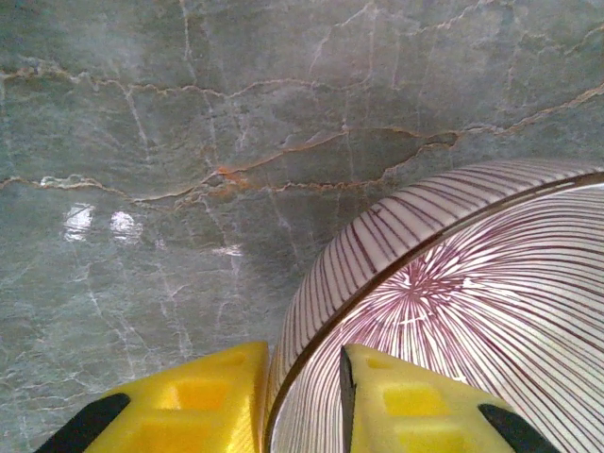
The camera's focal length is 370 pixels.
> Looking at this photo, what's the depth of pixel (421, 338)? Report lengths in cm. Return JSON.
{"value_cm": 13.5}
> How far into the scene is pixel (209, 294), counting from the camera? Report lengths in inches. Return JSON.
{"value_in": 4.8}
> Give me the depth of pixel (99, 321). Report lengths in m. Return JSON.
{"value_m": 0.118}
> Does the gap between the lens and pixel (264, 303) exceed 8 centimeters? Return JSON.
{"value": true}
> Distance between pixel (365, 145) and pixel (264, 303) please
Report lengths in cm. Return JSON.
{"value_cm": 6.2}
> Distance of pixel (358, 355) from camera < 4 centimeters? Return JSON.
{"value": false}
